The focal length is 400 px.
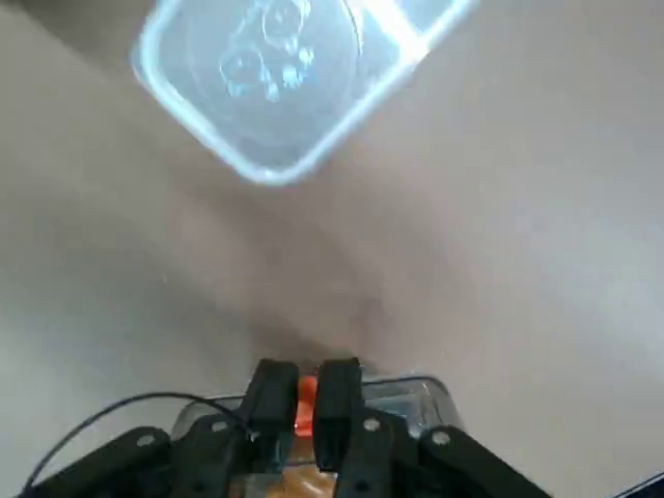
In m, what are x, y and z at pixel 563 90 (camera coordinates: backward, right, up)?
(-0.231, 0.133, 0.094)

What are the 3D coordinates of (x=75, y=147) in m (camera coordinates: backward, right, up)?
(-0.235, -0.153, 0.062)

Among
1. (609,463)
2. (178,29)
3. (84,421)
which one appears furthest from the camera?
(609,463)

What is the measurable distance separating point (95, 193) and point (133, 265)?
5.2cm

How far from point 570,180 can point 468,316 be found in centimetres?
11.5

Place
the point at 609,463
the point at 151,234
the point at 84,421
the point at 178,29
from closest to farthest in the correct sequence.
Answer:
the point at 178,29, the point at 151,234, the point at 84,421, the point at 609,463

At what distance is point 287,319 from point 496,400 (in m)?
0.191

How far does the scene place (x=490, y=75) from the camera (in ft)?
0.742

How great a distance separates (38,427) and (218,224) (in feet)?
0.801

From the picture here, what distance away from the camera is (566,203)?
26.1 centimetres

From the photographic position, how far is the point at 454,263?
0.277m

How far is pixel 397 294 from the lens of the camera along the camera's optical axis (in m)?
0.286

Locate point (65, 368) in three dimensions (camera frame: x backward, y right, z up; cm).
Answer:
(-30.3, -20.5, -8.8)

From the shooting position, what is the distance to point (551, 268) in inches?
11.09

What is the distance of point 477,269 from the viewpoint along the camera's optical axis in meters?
0.280

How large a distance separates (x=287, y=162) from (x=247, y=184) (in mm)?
29

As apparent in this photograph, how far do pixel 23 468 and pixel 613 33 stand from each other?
539 millimetres

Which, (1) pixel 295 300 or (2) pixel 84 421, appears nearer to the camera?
(1) pixel 295 300

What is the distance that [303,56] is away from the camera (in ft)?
0.715

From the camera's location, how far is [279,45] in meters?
0.215

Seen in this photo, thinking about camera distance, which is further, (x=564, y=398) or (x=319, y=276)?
(x=564, y=398)

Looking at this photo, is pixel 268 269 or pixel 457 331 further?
pixel 457 331

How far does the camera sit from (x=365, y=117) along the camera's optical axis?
0.233m
